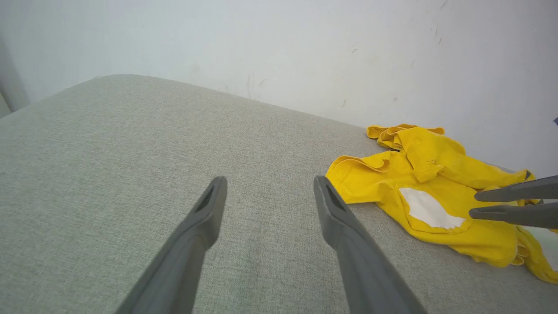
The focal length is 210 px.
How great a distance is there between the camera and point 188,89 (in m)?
0.408

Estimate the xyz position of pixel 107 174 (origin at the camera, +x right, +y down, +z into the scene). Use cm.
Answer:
(-16.0, 2.0, 20.2)

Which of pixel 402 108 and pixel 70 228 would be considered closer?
pixel 70 228

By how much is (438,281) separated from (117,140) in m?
0.350

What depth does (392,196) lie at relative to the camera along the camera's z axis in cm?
22.6

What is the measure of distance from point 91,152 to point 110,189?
0.063 metres

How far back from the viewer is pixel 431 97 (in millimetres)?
543

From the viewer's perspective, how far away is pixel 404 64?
50.5cm

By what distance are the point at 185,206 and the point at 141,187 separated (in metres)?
0.048

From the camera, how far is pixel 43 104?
0.290 metres

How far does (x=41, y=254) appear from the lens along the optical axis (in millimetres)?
142

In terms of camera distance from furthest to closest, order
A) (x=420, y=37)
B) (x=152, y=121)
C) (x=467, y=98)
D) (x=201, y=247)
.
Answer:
(x=467, y=98) > (x=420, y=37) > (x=152, y=121) > (x=201, y=247)

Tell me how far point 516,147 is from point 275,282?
83.7cm

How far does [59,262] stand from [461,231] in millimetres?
336

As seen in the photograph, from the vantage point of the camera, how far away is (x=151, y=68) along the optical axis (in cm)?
57.6

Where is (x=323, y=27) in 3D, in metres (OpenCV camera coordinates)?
(0.105, -0.283, 0.480)

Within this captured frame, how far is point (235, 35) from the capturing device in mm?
509

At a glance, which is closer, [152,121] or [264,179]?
[264,179]

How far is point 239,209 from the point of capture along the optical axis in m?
0.196

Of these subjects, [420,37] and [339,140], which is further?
[420,37]

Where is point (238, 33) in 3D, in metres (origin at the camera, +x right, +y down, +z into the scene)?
(-0.091, -0.282, 0.507)

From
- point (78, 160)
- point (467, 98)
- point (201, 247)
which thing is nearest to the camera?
point (201, 247)

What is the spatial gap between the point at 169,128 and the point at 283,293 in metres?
0.230
